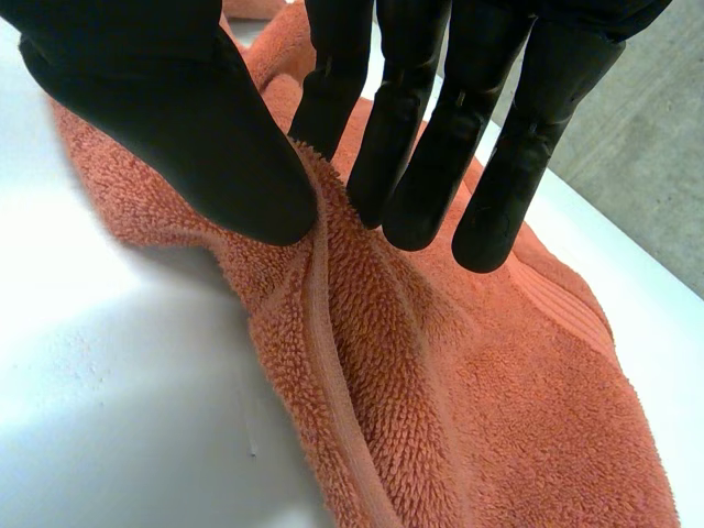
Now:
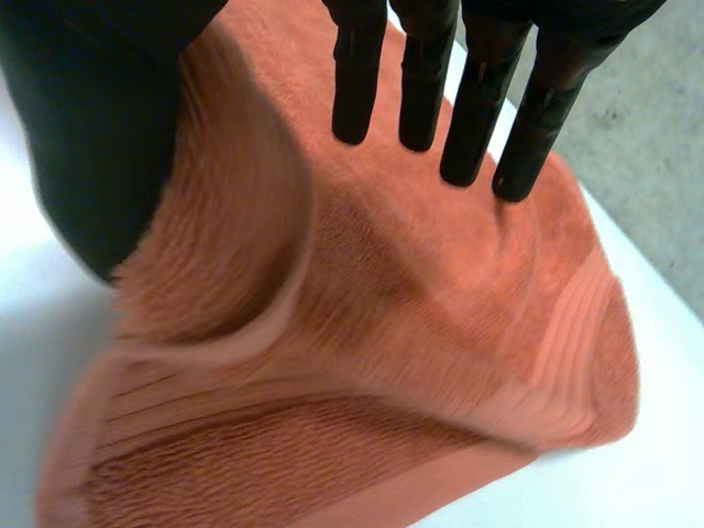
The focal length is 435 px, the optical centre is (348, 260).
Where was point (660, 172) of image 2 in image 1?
out of view
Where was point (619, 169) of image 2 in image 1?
out of view
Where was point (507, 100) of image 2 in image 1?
[619, 230]
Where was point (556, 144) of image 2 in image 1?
[681, 273]
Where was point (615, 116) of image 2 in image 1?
out of view
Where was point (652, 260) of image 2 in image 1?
out of view
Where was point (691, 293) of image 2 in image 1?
out of view
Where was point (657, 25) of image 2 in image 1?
out of view
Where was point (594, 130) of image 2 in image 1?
out of view
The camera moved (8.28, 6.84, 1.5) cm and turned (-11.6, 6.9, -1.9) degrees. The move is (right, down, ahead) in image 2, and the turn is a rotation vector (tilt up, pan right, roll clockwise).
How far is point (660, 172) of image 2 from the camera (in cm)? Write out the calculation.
In image 1: out of view, so can't triangulate
Depth by eye ≈ 51.5 cm
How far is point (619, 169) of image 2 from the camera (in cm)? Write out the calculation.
In image 1: out of view, so can't triangulate
Depth by eye ≈ 54.0 cm
